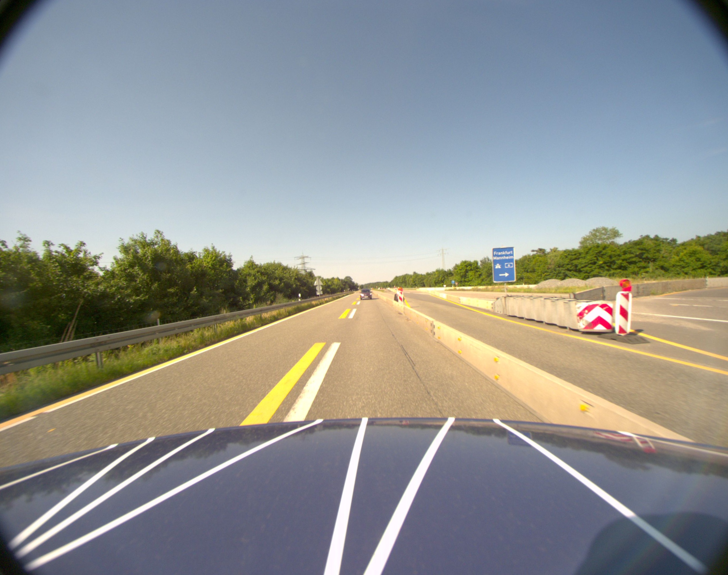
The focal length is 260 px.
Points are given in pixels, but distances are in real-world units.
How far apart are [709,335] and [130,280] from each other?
66.5ft

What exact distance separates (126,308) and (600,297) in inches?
839

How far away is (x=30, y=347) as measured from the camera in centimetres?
711

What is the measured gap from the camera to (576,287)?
29.3 meters

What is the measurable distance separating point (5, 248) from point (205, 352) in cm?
854

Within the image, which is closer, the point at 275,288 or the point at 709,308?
the point at 709,308

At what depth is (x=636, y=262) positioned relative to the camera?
47038 millimetres

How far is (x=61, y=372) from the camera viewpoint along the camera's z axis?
5341 millimetres

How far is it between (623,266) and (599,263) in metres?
3.46

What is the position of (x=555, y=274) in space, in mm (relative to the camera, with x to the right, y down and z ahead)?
(40376, -3392, 54376)

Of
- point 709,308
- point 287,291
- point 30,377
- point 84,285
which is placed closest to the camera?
point 30,377

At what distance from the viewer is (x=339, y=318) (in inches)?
556

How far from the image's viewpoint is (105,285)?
1044 centimetres

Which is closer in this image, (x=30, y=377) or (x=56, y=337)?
(x=30, y=377)

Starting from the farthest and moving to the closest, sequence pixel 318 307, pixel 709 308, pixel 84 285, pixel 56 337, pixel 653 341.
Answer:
pixel 318 307 > pixel 709 308 > pixel 84 285 > pixel 56 337 > pixel 653 341

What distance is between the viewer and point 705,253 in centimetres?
4852

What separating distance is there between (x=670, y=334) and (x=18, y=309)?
1843 centimetres

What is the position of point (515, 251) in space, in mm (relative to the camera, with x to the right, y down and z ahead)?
(8700, -2256, 14849)

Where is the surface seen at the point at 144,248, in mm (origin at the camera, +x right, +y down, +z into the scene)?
(-10787, -2050, 12495)

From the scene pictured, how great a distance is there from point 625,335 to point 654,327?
2.89 metres

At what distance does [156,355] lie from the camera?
656cm

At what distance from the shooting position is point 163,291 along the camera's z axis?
12512mm

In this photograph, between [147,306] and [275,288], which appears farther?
[275,288]
